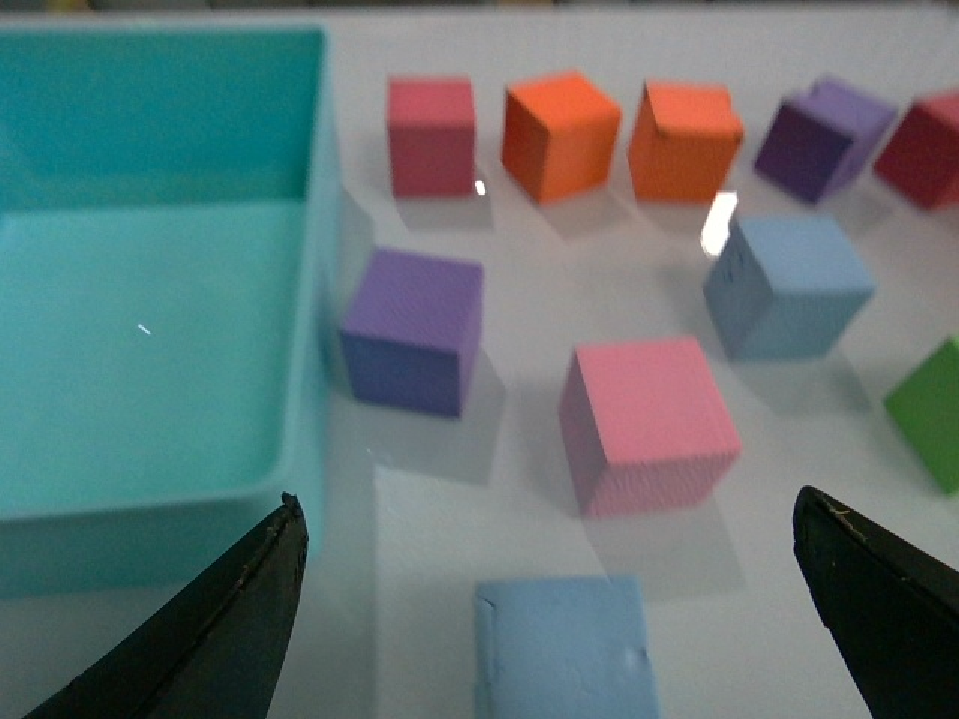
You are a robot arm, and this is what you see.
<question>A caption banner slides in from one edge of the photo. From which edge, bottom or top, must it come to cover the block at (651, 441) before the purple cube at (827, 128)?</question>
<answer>Bottom.</answer>
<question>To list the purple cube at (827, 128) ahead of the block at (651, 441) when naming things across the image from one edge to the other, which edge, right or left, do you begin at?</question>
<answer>Right.</answer>
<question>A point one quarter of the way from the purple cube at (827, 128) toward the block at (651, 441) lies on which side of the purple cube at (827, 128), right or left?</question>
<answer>Left.</answer>
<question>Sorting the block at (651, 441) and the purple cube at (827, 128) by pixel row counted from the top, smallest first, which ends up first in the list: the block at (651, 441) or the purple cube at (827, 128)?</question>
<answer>The purple cube.</answer>
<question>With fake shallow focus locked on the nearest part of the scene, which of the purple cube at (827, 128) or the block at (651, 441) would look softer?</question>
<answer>The purple cube.</answer>
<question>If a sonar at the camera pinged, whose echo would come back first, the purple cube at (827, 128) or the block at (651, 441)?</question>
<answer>The block.</answer>
